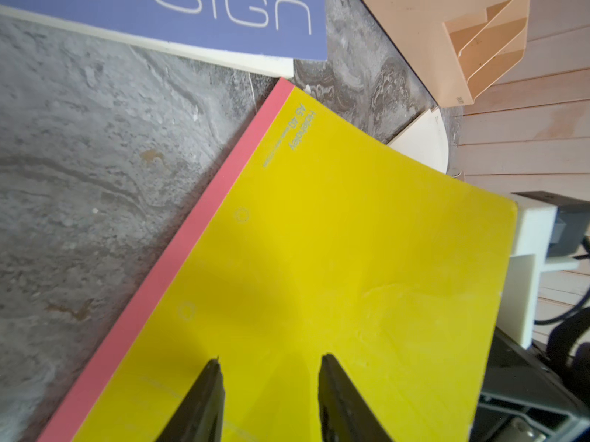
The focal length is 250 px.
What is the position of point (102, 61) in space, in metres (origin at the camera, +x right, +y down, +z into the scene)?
(-0.068, -0.053, 0.082)

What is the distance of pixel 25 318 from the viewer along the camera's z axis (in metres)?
0.072

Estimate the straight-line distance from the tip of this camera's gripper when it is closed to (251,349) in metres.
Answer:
0.015

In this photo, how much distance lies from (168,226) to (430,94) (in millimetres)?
411

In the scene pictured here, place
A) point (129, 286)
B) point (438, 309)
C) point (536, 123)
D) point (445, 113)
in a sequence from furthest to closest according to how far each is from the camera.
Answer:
point (536, 123) → point (445, 113) → point (438, 309) → point (129, 286)

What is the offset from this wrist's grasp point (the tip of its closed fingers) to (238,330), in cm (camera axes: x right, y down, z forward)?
(-1.6, -0.7, 1.2)

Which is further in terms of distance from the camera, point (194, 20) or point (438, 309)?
point (438, 309)

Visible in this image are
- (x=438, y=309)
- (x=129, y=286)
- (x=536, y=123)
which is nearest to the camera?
(x=129, y=286)

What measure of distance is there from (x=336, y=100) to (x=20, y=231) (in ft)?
0.650

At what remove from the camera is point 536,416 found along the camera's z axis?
0.118 metres

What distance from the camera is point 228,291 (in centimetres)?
11.0

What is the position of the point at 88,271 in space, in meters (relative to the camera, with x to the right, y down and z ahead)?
(-0.077, 0.018, 0.085)

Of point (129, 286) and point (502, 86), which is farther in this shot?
point (502, 86)

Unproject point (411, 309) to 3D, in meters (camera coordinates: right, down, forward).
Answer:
(0.054, 0.039, 0.122)

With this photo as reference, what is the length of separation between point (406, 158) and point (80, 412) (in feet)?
0.600

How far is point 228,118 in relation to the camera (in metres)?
0.125

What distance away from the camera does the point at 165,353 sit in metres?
0.098

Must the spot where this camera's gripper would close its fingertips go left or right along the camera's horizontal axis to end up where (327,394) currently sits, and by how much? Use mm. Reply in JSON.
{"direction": "right", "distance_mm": 20}

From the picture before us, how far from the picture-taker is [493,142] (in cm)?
63.8

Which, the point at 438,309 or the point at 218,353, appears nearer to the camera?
the point at 218,353

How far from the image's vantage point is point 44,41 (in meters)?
0.070

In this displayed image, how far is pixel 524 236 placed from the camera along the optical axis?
5.60 inches

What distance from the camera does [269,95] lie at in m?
0.140

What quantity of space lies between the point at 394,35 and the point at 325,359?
0.903 ft

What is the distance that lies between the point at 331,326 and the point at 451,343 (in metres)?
0.056

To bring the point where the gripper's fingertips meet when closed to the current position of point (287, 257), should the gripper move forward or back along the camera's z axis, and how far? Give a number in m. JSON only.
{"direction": "forward", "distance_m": 0.026}

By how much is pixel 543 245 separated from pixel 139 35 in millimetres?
210
